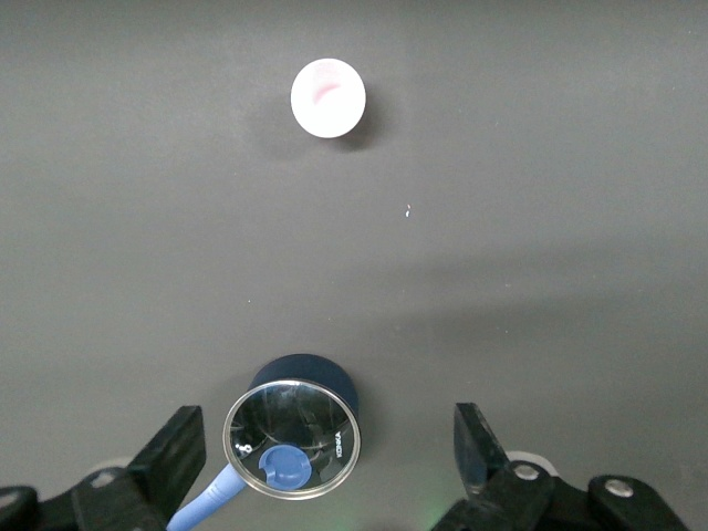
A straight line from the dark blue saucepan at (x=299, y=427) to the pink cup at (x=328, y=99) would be forty centimetres long.
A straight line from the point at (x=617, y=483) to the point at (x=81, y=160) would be sixty-three centimetres long.
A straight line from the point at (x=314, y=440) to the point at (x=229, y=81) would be forty-six centimetres long.
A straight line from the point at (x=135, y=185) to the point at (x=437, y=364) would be forty-six centimetres long.
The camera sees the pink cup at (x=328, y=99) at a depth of forty-six centimetres.
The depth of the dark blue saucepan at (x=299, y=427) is fifty-five centimetres.
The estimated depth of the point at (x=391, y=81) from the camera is fifty centimetres.
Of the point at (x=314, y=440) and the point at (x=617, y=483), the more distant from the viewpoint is the point at (x=314, y=440).
